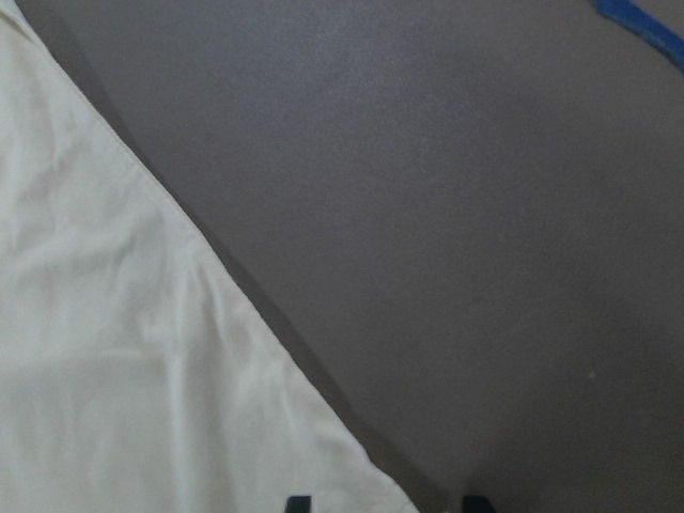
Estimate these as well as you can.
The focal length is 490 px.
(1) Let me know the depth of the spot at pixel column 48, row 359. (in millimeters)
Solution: 204 mm
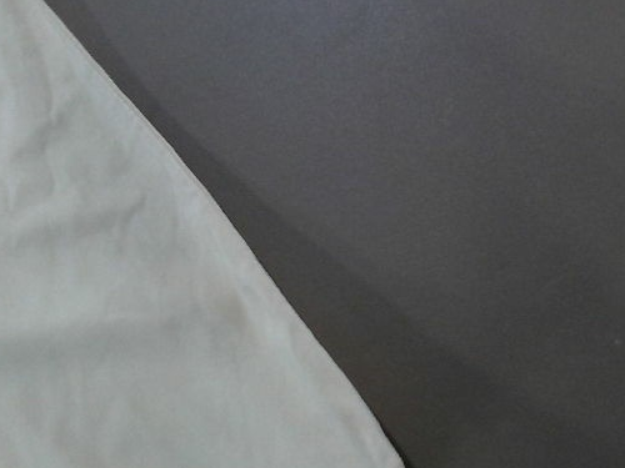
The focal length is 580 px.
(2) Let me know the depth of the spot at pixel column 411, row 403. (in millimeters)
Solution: 184 mm
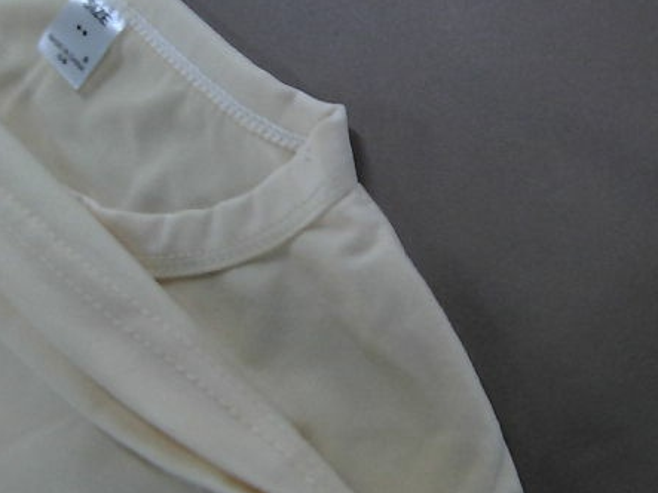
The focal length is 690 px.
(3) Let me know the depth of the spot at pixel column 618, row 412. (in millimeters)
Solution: 153 mm
